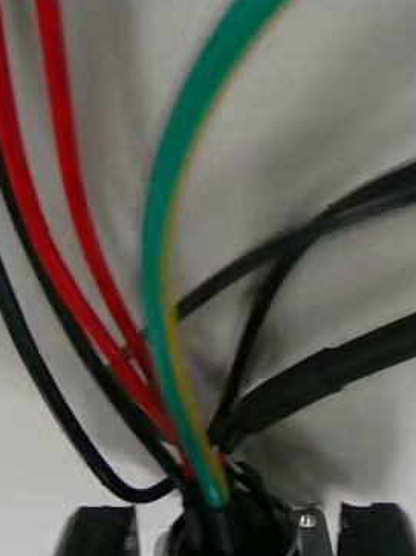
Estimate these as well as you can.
- depth from camera for the spot at (228, 530)
- 95 mm
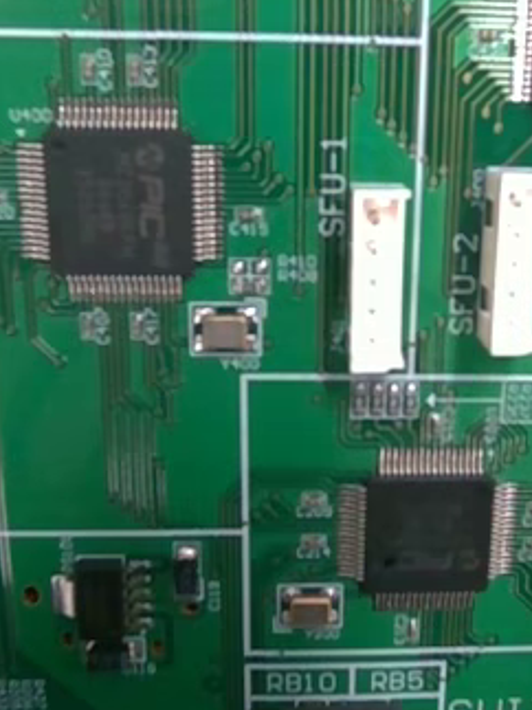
- depth from camera for the spot at (308, 297)
- 62 mm
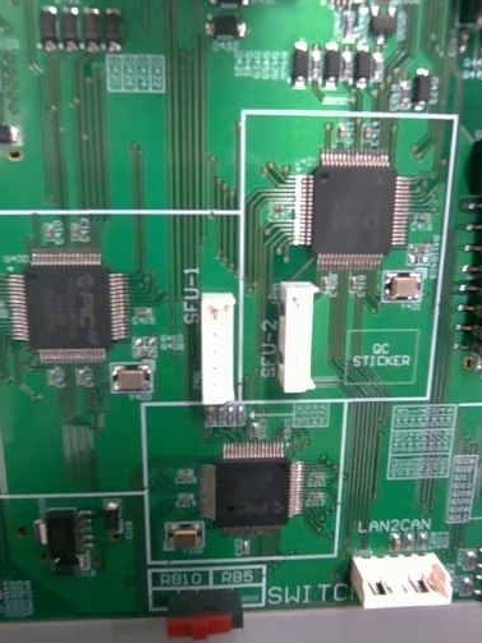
- depth from camera for the spot at (471, 292)
- 64 mm
